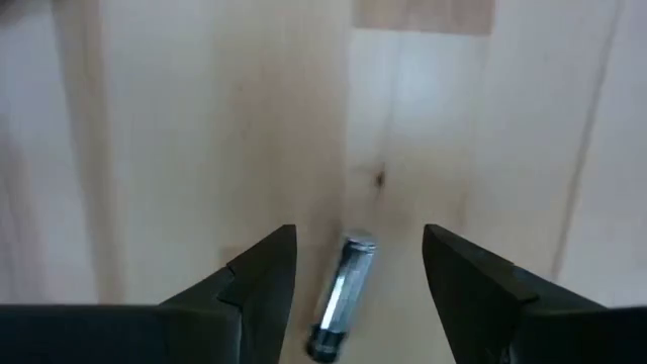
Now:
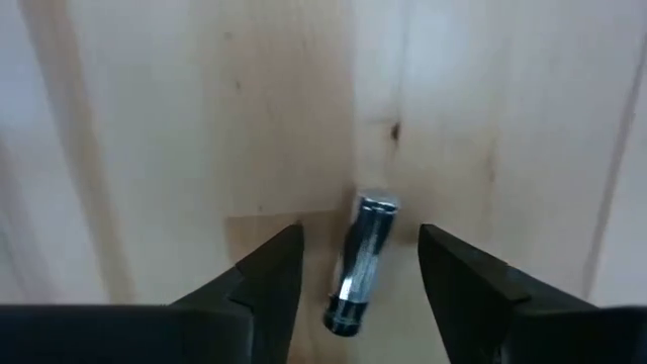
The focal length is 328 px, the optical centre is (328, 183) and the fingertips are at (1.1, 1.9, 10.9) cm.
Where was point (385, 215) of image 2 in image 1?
[367, 254]
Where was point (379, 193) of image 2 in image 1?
[363, 234]
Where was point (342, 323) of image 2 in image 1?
[322, 350]
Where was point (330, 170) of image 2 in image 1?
[319, 210]
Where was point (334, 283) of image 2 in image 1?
[316, 314]
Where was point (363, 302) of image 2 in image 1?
[342, 332]
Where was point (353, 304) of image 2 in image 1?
[333, 334]
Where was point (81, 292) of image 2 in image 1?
[73, 294]
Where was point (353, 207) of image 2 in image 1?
[337, 246]
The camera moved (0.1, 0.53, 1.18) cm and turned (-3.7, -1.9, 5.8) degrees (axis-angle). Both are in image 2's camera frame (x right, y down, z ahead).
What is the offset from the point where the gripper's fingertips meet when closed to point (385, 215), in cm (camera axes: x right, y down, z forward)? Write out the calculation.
Same point in image 1: (367, 254)
Lens distortion: small
Without the rotation = (367, 254) rotated by (3.7, 1.9, -5.8) degrees = (383, 228)
Disparity in y = 228 − 215 = 13 px
Pixels from centre = 228 − 183 = 45 px
Depth = (focal length × move down − pixels from centre × move ahead) ÷ disparity = (328 × 0.53 − 45 × 1.18) ÷ 13 = (173.84 − 53.1) ÷ 13 = 120.74 ÷ 13 = 9.3 cm
Right of the camera = (x − centre x) × depth ÷ focal length = (385 − 328) × 9.3 ÷ 328 = 1.6 cm
Down from the camera = (y − centre y) × depth ÷ focal length = (215 − 183) × 9.3 ÷ 328 = 0.9 cm
From the fingertips = (right, down, depth) − fingertips = (1.6, 0.9, 9.3) − (1.1, 1.9, 10.9) = (0.5, -1.0, -1.6) cm
Would the fingertips close on that exact spot? maybe
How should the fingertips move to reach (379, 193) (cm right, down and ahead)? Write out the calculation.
Same point in image 1: (363, 234)
Lens distortion: small
Without the rotation = (363, 234) rotated by (3.7, 1.9, -5.8) degrees = (378, 208)
Disparity in y = 208 − 193 = 15 px
Pixels from centre = 208 − 183 = 25 px
Depth = (focal length × move down − pixels from centre × move ahead) ÷ disparity = (328 × 0.53 − 25 × 1.18) ÷ 15 = (173.84 − 29.5) ÷ 15 = 144.34 ÷ 15 = 9.6 cm
Right of the camera = (x − centre x) × depth ÷ focal length = (379 − 328) × 9.6 ÷ 328 = 1.5 cm
Down from the camera = (y − centre y) × depth ÷ focal length = (193 − 183) × 9.6 ÷ 328 = 0.3 cm
From the fingertips = (right, down, depth) − fingertips = (1.5, 0.3, 9.6) − (1.1, 1.9, 10.9) = (0.4, -1.6, -1.3) cm
Would the fingertips close on that exact spot? no
